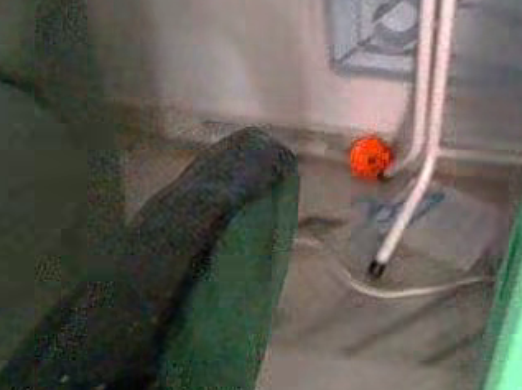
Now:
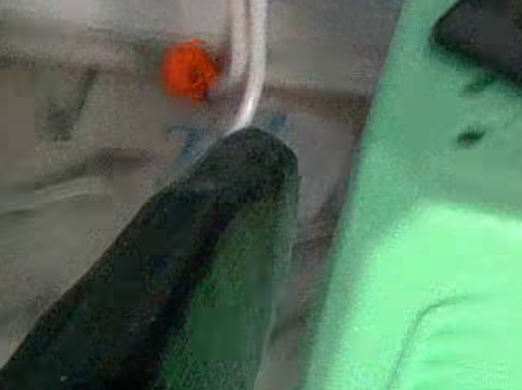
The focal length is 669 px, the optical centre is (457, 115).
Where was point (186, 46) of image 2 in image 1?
[368, 139]
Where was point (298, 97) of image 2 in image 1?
[454, 177]
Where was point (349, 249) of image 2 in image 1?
out of view
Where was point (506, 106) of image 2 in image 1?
out of view
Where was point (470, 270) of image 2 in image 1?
out of view
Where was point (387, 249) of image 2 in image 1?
out of view
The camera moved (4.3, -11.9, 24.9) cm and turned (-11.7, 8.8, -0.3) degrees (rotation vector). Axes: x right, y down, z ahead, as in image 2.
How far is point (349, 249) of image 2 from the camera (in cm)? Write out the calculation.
Match in image 1: out of view, so can't triangulate
Estimated depth ≈ 31.1 cm
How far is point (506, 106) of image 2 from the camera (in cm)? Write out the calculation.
Match in image 1: out of view, so can't triangulate
Estimated depth ≈ 34.6 cm
